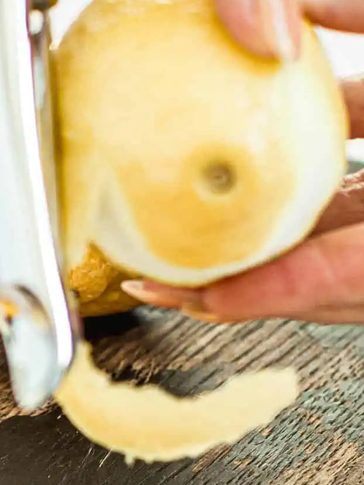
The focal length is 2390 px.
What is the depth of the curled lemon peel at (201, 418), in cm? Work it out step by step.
Edges: (56, 392), (274, 419)
Real size: about 4.9 cm
Apparent size = sqrt((274 - 56)^2 + (419 - 392)^2) = 220 px
Depth = focal length * real size / apparent size = 2390 * 4.9 / 220 = 53.2 cm
